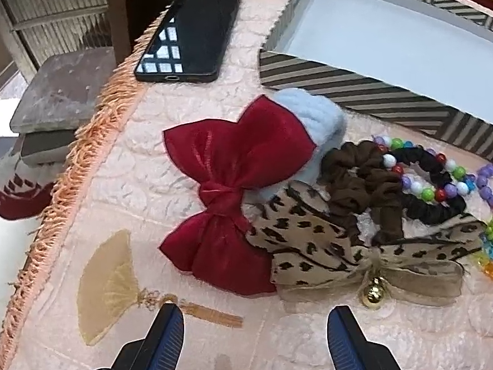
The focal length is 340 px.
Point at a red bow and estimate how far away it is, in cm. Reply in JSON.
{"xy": [256, 150], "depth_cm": 18.0}
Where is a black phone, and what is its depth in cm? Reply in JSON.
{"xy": [188, 45], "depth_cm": 27.4}
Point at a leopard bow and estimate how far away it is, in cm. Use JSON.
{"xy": [315, 256], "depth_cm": 17.1}
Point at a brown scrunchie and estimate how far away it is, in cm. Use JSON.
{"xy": [374, 188], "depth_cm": 19.7}
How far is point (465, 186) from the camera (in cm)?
20.1
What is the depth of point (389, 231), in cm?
19.1
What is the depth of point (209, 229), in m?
0.185
